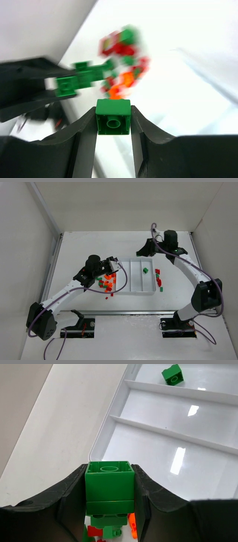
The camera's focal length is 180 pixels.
What is the fingertip distance to the green brick at x=109, y=482?
A: 0.032 m
B: 0.068 m

A

